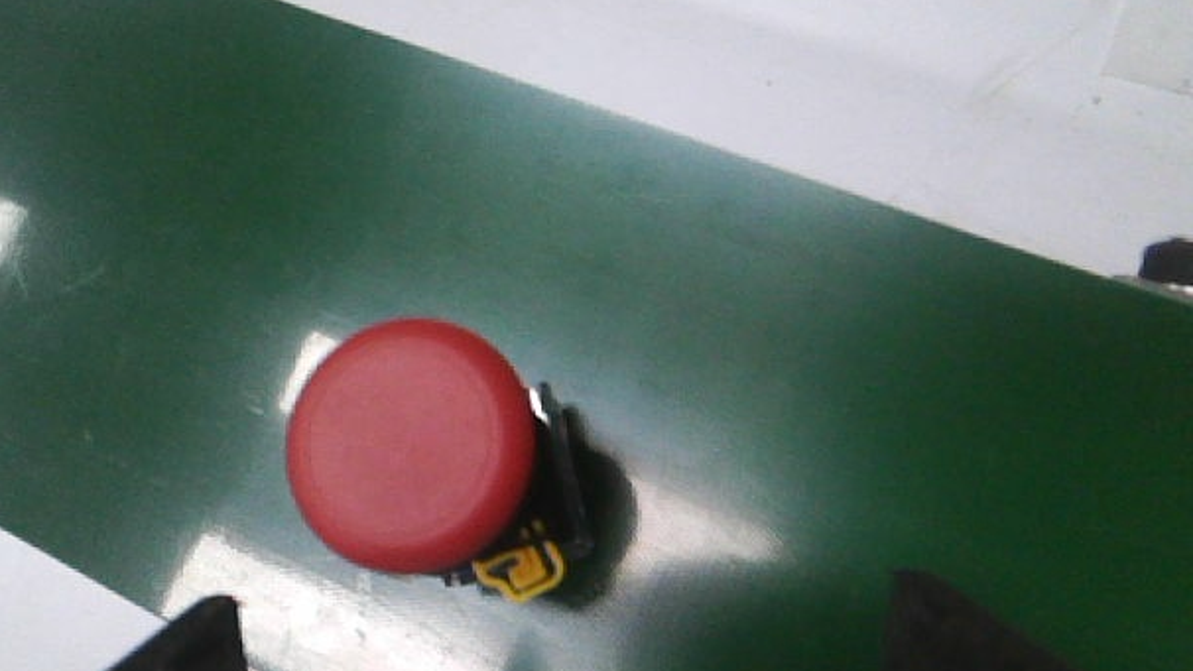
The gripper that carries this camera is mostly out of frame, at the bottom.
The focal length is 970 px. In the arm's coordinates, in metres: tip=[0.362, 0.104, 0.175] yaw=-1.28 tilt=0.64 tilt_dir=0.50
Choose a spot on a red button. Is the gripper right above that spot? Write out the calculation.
Red button: pixel (412, 441)
Going straight down, the gripper lands at: (645, 660)
Offset right in the image ≈ -0.026 m
Offset up in the image ≈ 0.031 m
Image right, in the arm's axes = (cos(yaw), sin(yaw)) = (cos(-1.28), sin(-1.28)) = (0.287, -0.958)
Image up, in the arm's axes = (-sin(yaw), cos(yaw)) = (0.958, 0.287)
Move = offset right × image right + offset up × image up = -0.026 × (0.287, -0.958) + 0.031 × (0.958, 0.287) = (0.022, 0.034) m
Target = tip + move = (0.362, 0.104) + (0.022, 0.034) = (0.384, 0.138) m
Distance to move = √(0.022² + 0.034²) = 0.040 m
Lined up (within 0.02 m)? 0.040 ≥ 0.02, so no
